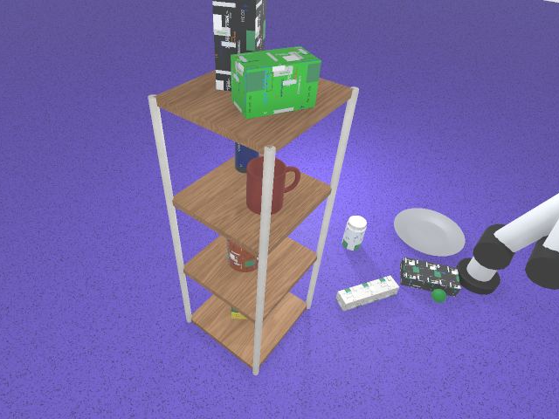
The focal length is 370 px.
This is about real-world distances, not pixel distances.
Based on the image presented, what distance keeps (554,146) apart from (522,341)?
4.024ft

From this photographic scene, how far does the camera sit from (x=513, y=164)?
1.731 metres

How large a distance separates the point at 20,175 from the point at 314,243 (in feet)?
3.934

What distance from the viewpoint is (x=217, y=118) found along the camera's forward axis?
54.7 cm

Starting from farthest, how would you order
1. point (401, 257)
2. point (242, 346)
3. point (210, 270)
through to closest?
point (401, 257) > point (242, 346) > point (210, 270)

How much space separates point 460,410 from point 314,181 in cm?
64.9

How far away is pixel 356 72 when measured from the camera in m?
2.435

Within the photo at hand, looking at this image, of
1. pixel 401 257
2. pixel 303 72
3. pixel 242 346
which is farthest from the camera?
pixel 401 257

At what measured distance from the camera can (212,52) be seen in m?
2.559

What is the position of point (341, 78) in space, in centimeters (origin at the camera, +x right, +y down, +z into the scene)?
(38.4, -81.5, 234.9)

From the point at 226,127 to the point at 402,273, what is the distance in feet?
2.813

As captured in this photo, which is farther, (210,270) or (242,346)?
(242,346)

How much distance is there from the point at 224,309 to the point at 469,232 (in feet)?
2.996

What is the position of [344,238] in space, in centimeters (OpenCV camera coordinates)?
(21.4, 9.7, 125.6)

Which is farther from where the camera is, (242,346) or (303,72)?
(242,346)

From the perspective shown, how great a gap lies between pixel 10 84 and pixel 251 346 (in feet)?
6.897

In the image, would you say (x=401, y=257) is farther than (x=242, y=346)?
Yes

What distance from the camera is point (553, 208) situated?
3.108ft

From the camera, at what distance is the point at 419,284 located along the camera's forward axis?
3.797 ft

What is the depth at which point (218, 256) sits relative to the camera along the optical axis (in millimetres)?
908

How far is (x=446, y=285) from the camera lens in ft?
3.737

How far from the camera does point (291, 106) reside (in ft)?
1.869

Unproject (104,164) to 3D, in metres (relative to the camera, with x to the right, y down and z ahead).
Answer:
(-0.740, -0.190, 1.529)
